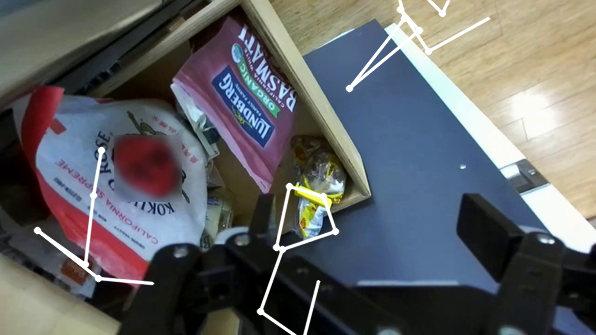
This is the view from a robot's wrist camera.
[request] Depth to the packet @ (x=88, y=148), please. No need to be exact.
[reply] Approx. 317 mm.
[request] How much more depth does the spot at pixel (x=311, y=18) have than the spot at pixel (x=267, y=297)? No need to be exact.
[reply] Approx. 1089 mm.
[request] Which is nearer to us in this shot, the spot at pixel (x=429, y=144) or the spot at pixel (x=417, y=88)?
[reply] The spot at pixel (x=429, y=144).
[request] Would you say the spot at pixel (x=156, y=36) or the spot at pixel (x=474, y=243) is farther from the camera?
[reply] The spot at pixel (x=156, y=36).
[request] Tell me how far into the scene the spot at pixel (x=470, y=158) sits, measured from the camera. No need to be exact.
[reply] Approx. 502 mm.
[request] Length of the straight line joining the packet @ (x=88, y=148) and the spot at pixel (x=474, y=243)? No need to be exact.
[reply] Approx. 324 mm.
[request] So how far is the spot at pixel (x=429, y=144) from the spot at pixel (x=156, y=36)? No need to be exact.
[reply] Approx. 430 mm.
